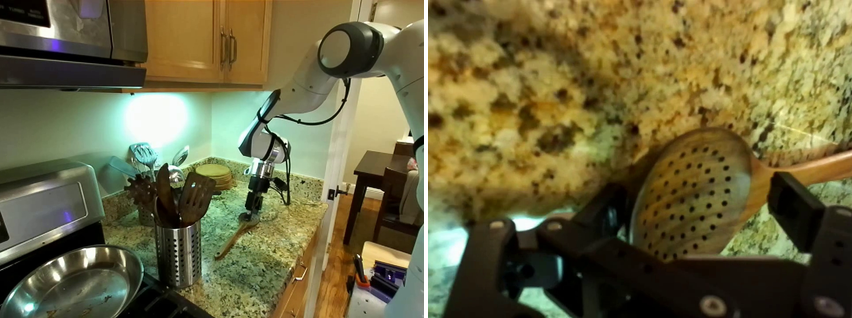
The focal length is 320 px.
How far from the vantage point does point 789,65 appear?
183 mm

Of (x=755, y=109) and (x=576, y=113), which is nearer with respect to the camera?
(x=576, y=113)

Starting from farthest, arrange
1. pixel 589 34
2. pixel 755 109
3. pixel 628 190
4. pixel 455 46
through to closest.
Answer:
pixel 755 109, pixel 628 190, pixel 589 34, pixel 455 46

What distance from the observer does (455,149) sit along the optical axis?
0.354ft

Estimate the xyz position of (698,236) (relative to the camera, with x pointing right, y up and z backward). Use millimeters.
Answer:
(31, -41, -172)

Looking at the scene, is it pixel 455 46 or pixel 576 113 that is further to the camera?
pixel 576 113

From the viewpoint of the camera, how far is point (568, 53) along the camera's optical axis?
0.116 metres

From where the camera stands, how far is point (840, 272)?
0.260ft

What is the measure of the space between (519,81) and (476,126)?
0.021 m

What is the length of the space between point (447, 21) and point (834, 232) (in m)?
0.130

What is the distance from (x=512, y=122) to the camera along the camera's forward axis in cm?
11.4

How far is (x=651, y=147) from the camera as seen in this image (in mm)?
151

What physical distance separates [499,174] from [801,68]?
0.564 feet

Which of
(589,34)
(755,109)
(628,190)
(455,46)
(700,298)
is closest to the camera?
(700,298)

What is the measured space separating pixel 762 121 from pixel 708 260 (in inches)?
4.64

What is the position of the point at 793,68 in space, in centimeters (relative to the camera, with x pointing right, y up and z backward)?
(8.7, 5.1, -18.6)

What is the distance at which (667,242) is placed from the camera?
161 mm

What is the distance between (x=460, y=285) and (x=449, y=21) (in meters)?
0.075

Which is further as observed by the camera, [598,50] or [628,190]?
[628,190]

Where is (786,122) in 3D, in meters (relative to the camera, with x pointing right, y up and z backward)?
(0.089, 0.022, -0.199)

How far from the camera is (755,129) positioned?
0.612ft

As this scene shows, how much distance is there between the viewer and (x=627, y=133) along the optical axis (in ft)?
0.465
